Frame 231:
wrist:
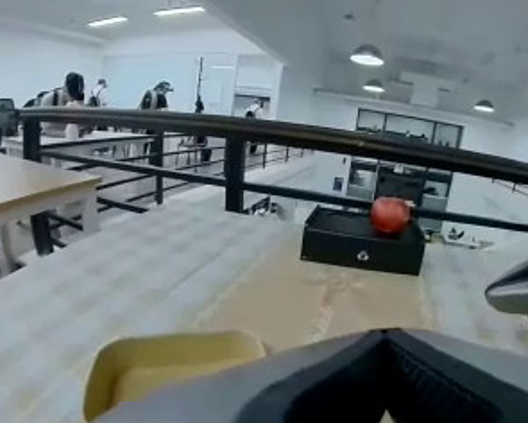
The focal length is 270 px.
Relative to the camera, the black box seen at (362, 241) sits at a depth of 19.3 in.
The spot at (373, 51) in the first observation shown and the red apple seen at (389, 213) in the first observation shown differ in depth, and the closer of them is the red apple seen at (389, 213) in the first observation shown.
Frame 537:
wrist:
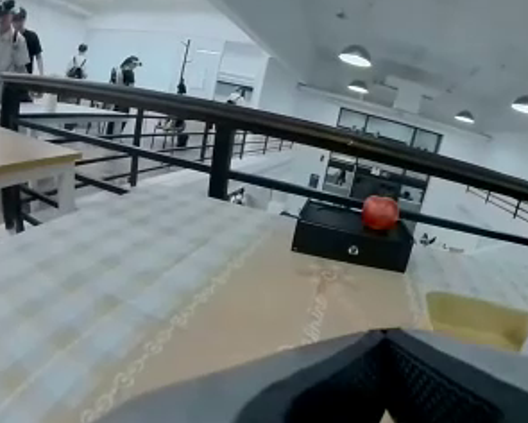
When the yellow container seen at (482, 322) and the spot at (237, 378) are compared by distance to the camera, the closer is the spot at (237, 378).
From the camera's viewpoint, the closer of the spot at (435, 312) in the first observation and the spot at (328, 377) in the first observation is the spot at (328, 377) in the first observation.
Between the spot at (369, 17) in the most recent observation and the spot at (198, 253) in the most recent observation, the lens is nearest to the spot at (198, 253) in the most recent observation.
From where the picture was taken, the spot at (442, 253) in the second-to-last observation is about 22.0 in away.
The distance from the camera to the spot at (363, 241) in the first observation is 19.2 in.
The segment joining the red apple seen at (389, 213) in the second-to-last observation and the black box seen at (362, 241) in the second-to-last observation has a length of 3.1 in.
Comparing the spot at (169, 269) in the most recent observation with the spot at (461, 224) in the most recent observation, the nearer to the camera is the spot at (169, 269) in the most recent observation.
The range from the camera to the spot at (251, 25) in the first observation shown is 138.9 in.
